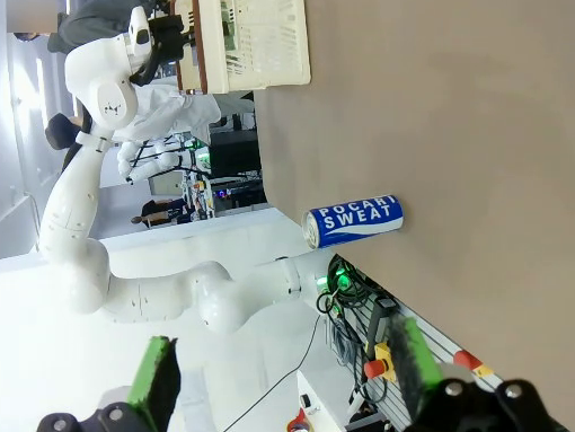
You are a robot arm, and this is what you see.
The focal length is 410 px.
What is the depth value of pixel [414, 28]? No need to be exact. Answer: approx. 43 centimeters
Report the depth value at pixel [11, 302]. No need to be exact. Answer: approx. 168 centimeters
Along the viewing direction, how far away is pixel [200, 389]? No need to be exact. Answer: approx. 217 centimeters
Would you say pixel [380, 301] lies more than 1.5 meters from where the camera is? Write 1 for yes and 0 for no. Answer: 0
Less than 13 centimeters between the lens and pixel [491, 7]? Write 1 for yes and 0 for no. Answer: 0
